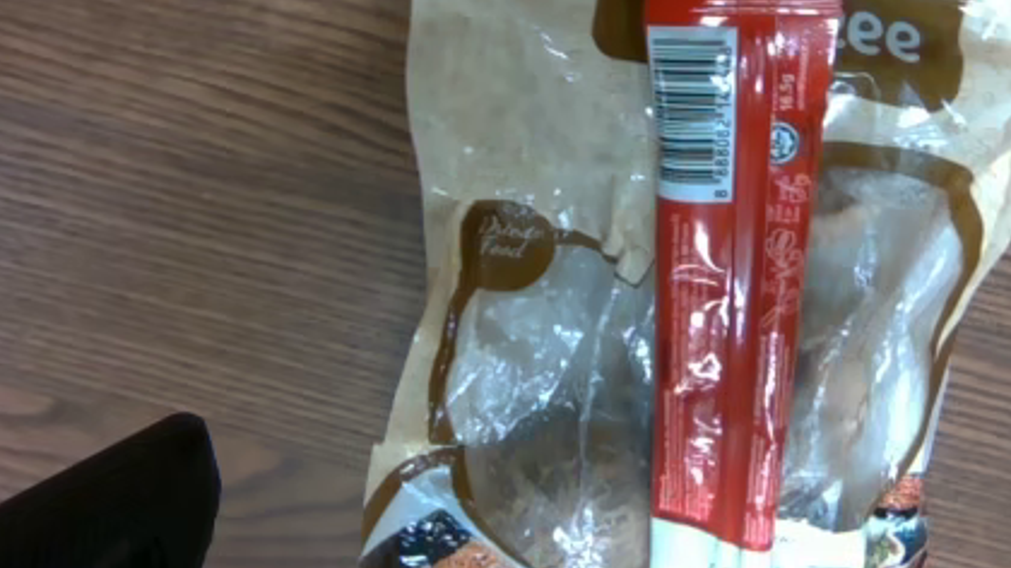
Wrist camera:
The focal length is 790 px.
the barcode at (689, 49) how wide
Answer in centimetres. Reply in plain English.
Answer: About 1.4cm, judging by the image.
Along whichever side is longest, how long is the barcode at (689, 49)? Answer in centimetres. Reply in plain English.
Answer: Looks like 3.2cm.
Estimate the distance from the camera to the thin red plastic stick packet. Answer in centimetres. Reply in plain English.
Answer: Somewhere near 13.6cm.
